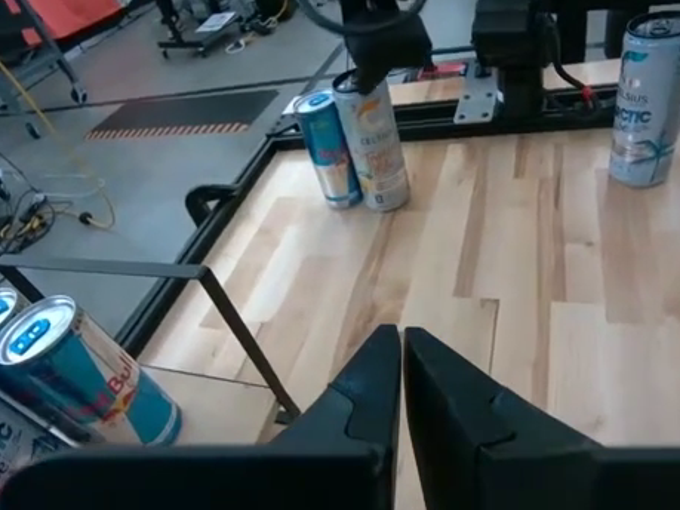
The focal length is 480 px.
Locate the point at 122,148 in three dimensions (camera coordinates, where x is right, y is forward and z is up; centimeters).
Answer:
(-138.9, 311.5, 67.7)

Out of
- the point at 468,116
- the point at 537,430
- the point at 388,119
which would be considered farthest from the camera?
the point at 468,116

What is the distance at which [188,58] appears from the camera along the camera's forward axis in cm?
411.2

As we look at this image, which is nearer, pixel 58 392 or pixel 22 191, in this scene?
pixel 58 392

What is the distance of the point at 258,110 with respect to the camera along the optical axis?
3.00 m

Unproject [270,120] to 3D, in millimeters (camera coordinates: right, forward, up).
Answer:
(-405, 2841, 785)

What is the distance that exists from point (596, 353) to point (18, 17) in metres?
4.83

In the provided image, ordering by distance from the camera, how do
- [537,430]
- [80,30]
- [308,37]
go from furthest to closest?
[80,30]
[308,37]
[537,430]

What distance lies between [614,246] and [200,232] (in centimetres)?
47.3

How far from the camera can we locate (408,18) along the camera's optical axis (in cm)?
36.6

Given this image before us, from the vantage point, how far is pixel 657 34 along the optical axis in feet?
1.31

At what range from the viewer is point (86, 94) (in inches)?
161.48

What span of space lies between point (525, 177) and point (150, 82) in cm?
402.6

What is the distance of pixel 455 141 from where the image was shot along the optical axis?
0.64 m

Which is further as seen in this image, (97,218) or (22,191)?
(22,191)

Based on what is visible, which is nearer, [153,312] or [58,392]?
[58,392]

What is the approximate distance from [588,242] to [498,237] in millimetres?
85

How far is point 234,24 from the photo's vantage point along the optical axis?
4241 mm

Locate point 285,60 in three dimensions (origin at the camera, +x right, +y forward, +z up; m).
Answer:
(-0.392, 3.494, 1.406)

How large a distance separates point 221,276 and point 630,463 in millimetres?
560

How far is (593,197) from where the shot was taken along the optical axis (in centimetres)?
49.3

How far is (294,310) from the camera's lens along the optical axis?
0.50 m

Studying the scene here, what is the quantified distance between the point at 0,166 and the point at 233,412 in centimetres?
363.5
